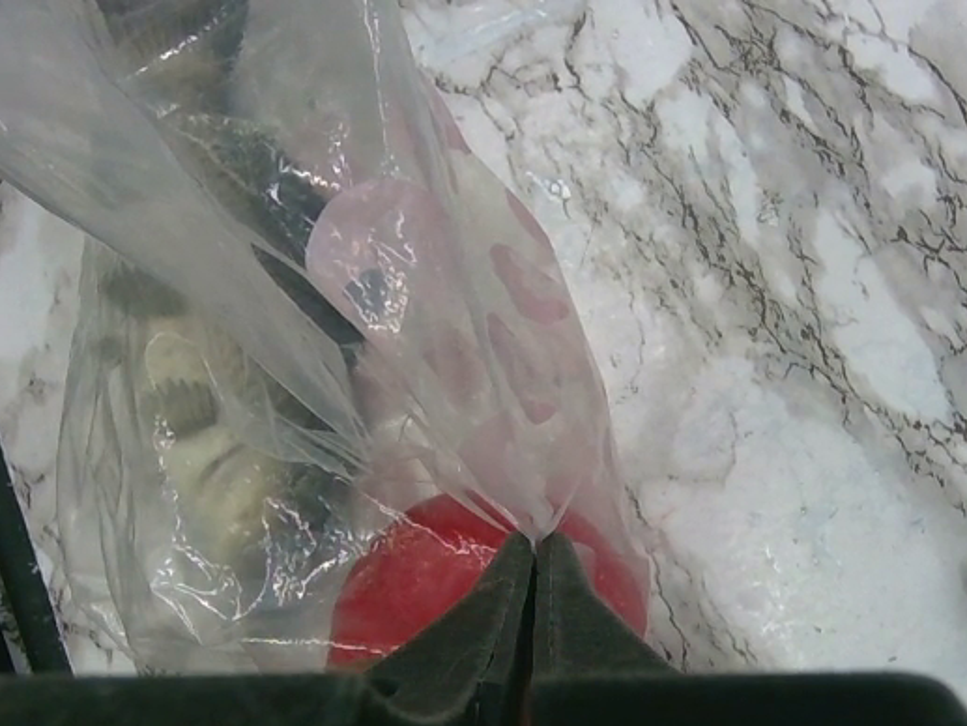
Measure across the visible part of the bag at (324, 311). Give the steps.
True size ~ 17.2 cm
Endpoints: (70, 372), (552, 258)
Size in the image = sqrt((552 - 70)**2 + (372 - 258)**2) = 495 px
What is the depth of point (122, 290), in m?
0.248
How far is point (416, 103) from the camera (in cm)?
25.0
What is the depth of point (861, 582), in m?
0.227
